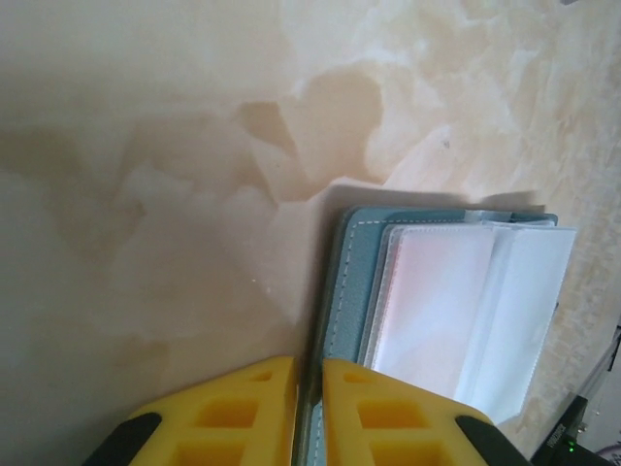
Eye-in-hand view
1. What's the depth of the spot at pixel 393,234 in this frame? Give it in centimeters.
9.3 cm
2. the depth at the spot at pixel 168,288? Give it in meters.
0.067 m
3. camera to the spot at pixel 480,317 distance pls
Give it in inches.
5.4 in
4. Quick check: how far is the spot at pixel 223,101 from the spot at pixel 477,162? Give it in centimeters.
9.9 cm
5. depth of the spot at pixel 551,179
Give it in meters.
0.187 m
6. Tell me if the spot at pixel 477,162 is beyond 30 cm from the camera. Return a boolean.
false
